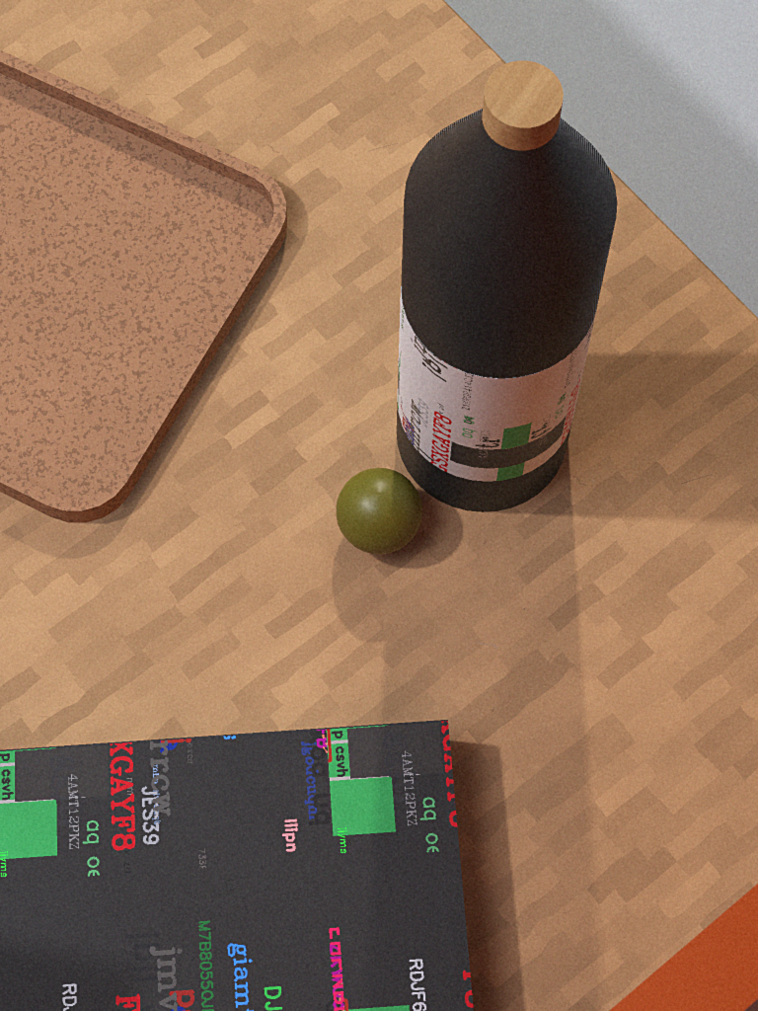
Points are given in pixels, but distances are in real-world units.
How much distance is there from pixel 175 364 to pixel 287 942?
12.31 inches

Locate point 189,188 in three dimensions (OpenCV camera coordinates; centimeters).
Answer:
(-10.2, -17.0, 114.3)

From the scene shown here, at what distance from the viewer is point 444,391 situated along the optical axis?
3.152 feet

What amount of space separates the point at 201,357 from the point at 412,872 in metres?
0.291

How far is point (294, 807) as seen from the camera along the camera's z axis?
98.1cm

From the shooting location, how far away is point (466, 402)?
960mm

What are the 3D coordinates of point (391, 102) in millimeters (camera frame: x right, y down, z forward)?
(7, -221, 1168)

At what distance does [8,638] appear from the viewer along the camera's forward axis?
1.048m

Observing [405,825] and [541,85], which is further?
[405,825]

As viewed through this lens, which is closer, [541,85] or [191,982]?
[541,85]

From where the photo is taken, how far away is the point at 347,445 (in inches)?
42.87

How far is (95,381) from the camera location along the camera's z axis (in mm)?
1099

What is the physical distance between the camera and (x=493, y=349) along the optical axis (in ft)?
2.976

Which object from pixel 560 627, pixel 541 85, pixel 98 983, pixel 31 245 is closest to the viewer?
pixel 541 85

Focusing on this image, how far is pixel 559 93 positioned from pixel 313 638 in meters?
0.345

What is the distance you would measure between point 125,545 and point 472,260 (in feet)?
0.966

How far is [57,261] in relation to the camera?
112.5cm
